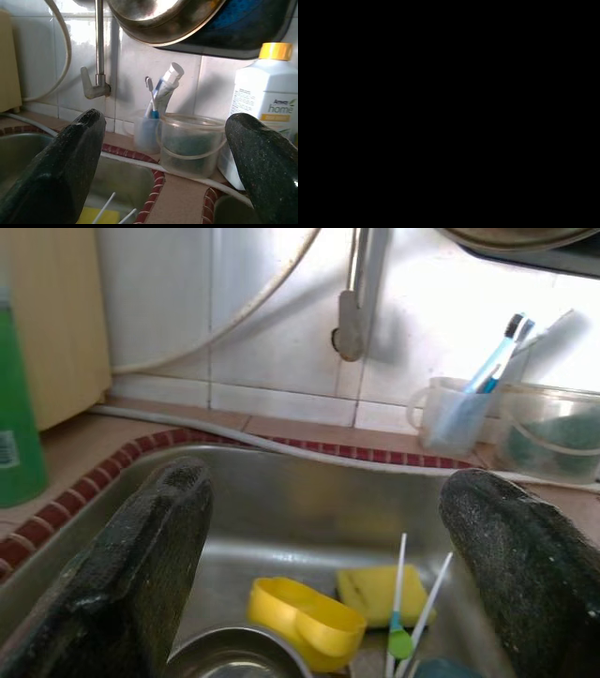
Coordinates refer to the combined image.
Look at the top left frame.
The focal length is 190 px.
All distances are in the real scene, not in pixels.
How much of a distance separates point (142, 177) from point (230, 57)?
0.914ft

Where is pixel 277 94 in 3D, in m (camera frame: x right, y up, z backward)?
(0.175, 0.020, -0.253)

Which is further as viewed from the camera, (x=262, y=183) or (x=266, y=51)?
(x=266, y=51)

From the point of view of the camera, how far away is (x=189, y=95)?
395mm

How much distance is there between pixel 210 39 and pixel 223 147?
185 millimetres

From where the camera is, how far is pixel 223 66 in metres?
0.360

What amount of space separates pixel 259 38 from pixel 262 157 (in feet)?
0.943

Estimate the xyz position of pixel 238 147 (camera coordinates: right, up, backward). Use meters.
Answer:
(0.043, -0.018, -0.088)

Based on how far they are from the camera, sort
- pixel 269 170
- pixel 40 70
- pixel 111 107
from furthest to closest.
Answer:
pixel 40 70, pixel 111 107, pixel 269 170

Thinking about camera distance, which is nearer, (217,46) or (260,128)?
(260,128)

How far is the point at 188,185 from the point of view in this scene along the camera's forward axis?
302 mm

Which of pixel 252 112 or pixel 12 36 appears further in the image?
pixel 12 36

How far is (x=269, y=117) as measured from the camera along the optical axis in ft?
0.861

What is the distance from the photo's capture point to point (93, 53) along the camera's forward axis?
45.8 centimetres

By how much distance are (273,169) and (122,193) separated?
0.374 metres

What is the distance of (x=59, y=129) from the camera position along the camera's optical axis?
47.9 centimetres

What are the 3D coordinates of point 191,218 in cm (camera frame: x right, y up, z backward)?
(5.5, -14.1, -24.1)

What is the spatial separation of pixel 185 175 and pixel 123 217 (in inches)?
6.65

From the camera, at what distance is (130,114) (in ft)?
1.506

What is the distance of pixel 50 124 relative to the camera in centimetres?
50.1

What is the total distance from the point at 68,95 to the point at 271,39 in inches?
18.69

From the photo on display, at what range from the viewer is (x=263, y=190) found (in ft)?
0.228

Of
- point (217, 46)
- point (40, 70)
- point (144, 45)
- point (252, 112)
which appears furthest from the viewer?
point (40, 70)
